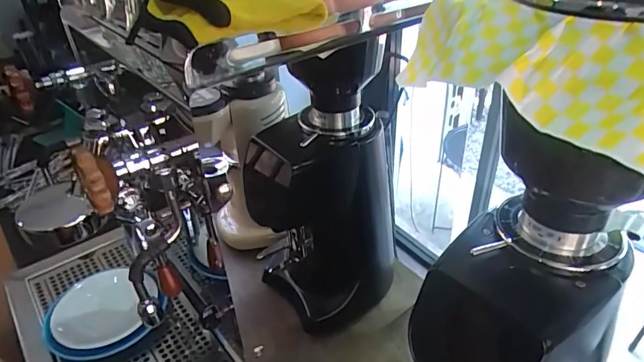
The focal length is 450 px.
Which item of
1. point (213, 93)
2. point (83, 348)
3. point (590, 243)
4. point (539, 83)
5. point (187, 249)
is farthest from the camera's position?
point (213, 93)

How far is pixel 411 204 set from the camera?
213.4 cm

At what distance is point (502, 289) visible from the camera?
0.43 meters

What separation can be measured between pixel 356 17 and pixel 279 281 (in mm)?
577

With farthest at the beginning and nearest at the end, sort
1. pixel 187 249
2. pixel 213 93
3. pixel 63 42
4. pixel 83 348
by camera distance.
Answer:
pixel 63 42
pixel 213 93
pixel 187 249
pixel 83 348

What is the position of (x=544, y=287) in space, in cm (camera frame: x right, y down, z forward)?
(21.0, 10.1, 42.3)

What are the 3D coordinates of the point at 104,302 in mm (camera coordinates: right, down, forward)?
(-312, 175, 641)

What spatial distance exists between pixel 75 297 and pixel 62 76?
0.31m

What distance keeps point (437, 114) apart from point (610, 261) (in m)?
1.25

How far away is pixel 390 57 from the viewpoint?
60.3cm

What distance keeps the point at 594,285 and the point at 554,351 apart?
74 mm

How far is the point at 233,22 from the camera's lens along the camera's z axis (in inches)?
13.13

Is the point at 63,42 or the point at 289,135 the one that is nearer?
the point at 289,135

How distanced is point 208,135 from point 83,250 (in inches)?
12.02

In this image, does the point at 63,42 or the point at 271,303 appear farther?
the point at 63,42

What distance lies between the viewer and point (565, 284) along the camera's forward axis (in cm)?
42.1

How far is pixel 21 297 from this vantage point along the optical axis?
71.2 centimetres

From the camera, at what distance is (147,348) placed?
597mm

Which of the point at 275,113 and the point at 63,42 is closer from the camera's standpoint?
the point at 275,113

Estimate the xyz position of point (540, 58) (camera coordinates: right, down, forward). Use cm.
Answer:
(13.9, -7.8, 28.4)

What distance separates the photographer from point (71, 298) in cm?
63.0

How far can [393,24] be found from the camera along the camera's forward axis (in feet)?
1.60

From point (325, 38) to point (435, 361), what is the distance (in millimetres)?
339
